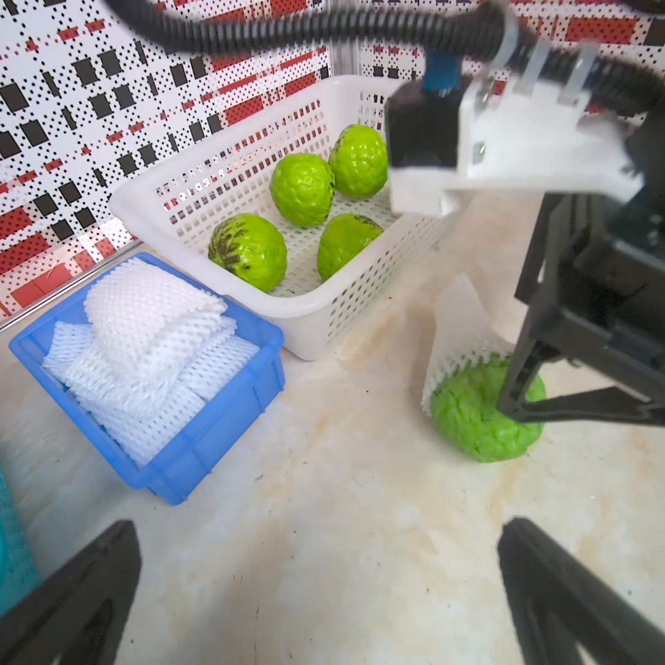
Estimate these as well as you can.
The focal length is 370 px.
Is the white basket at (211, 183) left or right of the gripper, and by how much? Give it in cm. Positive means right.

-11.8

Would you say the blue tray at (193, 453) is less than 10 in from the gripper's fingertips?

Yes

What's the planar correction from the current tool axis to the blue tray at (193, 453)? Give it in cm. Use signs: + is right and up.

-8.2, -9.1

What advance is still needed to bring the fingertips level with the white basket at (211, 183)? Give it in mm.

372

